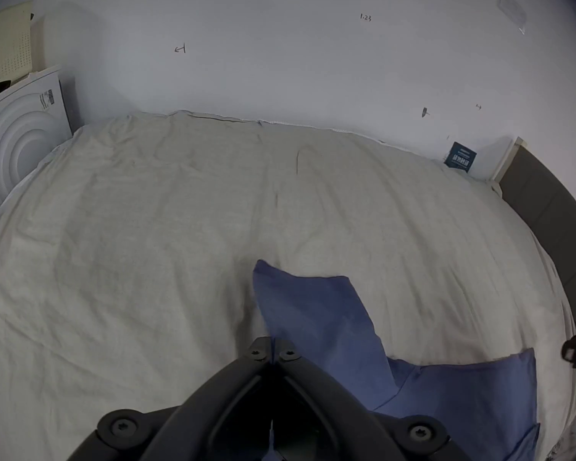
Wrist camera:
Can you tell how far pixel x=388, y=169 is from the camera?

~57.3 cm.

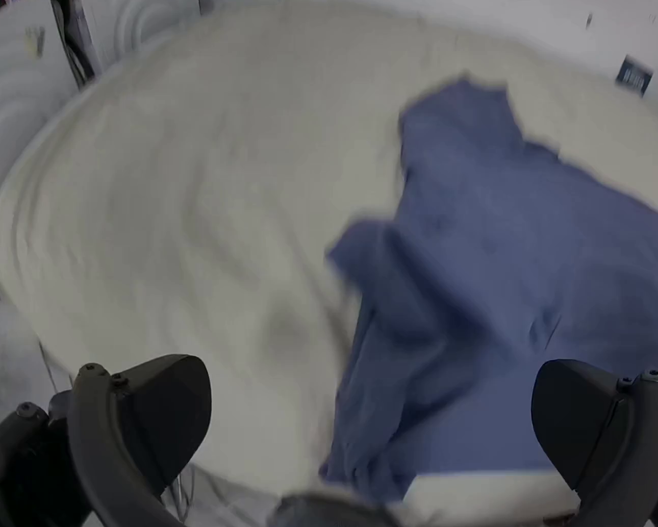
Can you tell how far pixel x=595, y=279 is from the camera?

~22.2 cm.

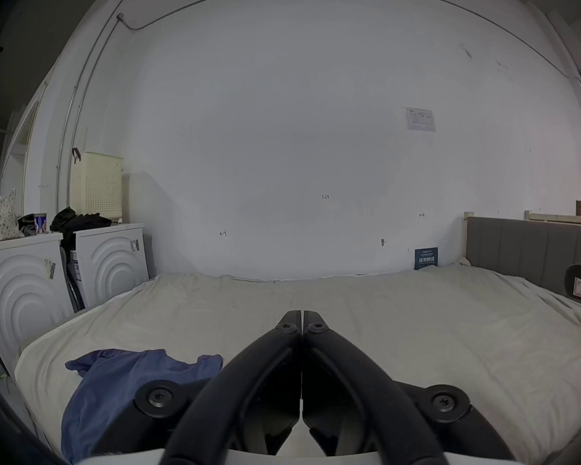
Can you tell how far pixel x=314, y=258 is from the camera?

~122.0 cm.

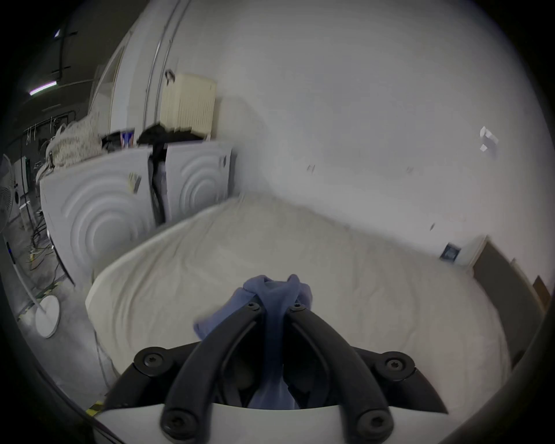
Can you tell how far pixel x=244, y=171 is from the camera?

~129.1 cm.

